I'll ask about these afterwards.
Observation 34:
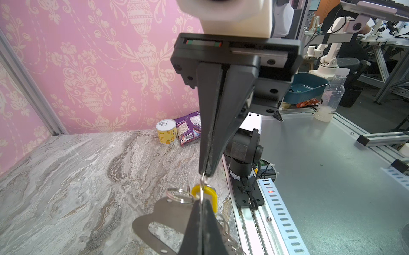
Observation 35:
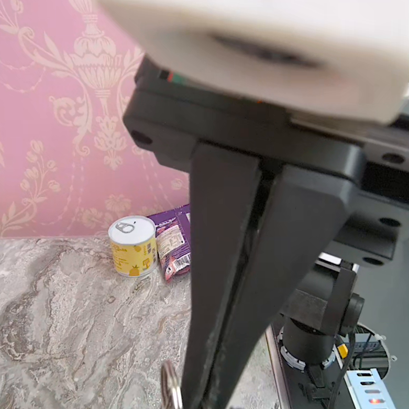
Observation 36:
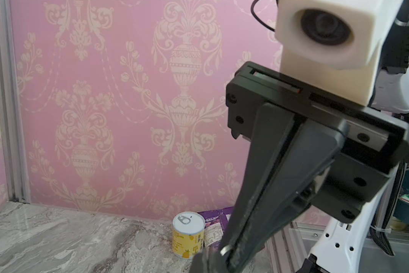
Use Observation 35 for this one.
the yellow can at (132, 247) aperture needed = 72 millimetres
